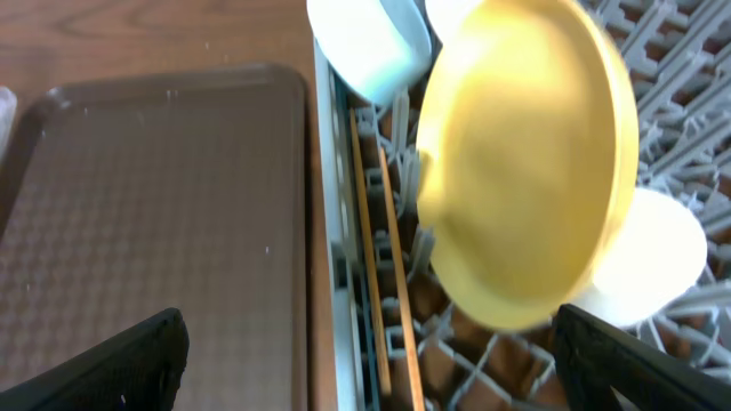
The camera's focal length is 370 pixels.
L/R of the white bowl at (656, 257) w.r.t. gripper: Right
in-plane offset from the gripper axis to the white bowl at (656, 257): Right 0.14 m, then down 0.03 m
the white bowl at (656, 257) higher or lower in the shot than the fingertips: Higher
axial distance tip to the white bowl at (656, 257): 0.08 m
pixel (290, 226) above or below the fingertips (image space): Above
